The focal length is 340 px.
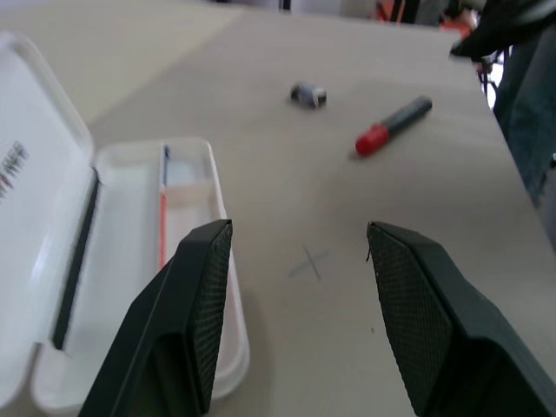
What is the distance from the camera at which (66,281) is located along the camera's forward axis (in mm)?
192

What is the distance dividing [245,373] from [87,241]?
137mm

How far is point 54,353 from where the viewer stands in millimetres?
167

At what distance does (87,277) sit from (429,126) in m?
0.336

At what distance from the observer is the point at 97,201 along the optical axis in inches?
9.97

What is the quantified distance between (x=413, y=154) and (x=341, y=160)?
6.9cm

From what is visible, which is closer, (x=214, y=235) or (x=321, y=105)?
(x=214, y=235)

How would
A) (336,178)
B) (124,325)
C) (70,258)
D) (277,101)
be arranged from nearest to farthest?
1. (124,325)
2. (70,258)
3. (336,178)
4. (277,101)

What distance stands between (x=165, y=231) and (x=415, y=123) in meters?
0.273

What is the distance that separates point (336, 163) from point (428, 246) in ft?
0.766

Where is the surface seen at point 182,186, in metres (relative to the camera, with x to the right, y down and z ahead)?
(-0.071, -0.018, 0.261)

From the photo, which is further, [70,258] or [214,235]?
[70,258]

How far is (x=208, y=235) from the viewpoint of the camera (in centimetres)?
8.2

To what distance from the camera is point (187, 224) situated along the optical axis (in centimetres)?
24.1

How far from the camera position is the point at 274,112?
370 millimetres

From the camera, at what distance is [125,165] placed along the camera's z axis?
290 mm

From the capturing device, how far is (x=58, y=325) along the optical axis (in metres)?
0.176

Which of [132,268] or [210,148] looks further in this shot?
[210,148]

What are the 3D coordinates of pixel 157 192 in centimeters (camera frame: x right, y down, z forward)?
(-9.2, -1.4, 26.7)

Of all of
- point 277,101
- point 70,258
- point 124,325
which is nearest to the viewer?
point 124,325

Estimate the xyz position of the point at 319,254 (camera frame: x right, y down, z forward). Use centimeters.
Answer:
(2.8, 3.0, 22.5)

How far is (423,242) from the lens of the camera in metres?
0.077
